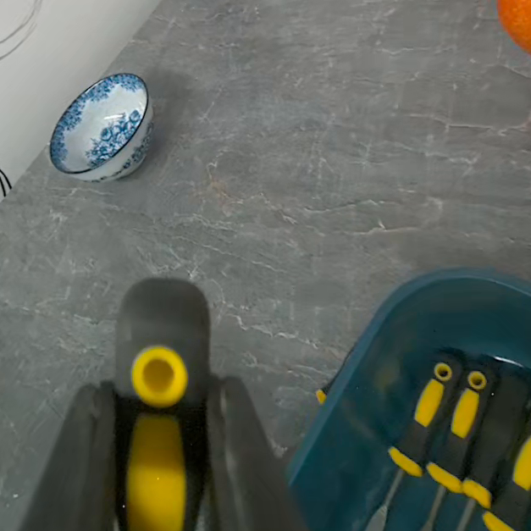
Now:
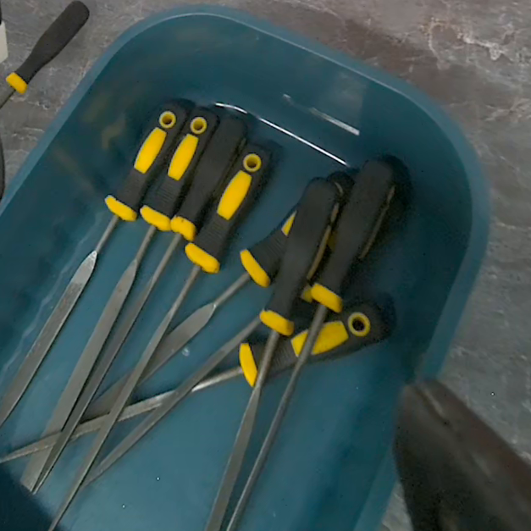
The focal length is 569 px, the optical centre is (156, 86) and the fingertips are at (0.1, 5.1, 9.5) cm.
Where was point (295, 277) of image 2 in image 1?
out of view
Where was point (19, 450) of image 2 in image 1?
out of view
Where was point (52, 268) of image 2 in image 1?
[342, 517]
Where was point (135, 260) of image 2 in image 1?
[428, 522]
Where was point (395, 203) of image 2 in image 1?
out of view
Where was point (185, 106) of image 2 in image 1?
[458, 357]
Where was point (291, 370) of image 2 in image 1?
out of view
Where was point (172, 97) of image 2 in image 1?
[443, 347]
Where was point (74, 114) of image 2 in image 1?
[355, 373]
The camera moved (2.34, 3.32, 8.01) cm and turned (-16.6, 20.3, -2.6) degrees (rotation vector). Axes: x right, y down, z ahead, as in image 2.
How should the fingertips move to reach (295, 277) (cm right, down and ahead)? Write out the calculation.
In image 1: out of view, so can't triangulate
Depth by eye ~ 23.3 cm
Right of the camera ~ 5.7 cm
Down from the camera ~ 7.3 cm
From the fingertips = (right, down, depth) - fingertips = (5.7, 7.3, 23.3) - (0.1, 5.1, 9.5) = (5.6, 2.2, 13.8) cm
Between the fingers? no
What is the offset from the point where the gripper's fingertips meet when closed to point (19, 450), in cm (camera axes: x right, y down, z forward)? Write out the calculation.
In image 1: out of view, so can't triangulate
Depth by eye ~ 24.7 cm
Right of the camera ~ -6.0 cm
Down from the camera ~ 14.8 cm
From the fingertips = (right, down, depth) - fingertips = (-6.0, 14.8, 24.7) - (0.1, 5.1, 9.5) = (-6.1, 9.7, 15.2) cm
Between the fingers? no
